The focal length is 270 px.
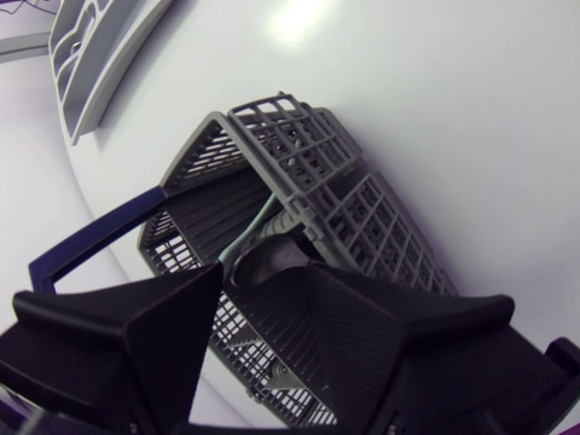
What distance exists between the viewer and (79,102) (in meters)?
0.37

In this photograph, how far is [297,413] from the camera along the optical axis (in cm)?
19.8

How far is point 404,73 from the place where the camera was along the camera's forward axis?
0.16 meters

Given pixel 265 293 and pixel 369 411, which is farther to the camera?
pixel 265 293

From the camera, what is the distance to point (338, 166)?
0.15 m

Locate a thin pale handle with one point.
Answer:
(264, 213)

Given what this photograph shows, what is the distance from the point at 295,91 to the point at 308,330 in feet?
0.58

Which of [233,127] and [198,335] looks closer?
[198,335]

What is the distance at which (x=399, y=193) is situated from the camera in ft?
0.65

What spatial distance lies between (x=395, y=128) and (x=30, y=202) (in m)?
0.79

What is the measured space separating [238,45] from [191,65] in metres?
0.07

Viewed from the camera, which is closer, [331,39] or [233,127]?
[233,127]

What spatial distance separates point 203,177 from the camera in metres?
0.16

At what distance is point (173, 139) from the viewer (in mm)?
298

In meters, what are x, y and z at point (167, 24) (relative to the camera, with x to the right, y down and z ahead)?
(-0.137, -0.221, 0.234)

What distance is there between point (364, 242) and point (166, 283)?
0.08 m

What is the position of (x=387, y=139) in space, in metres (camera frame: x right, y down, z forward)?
(0.072, -0.056, 0.186)

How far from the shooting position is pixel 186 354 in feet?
0.22
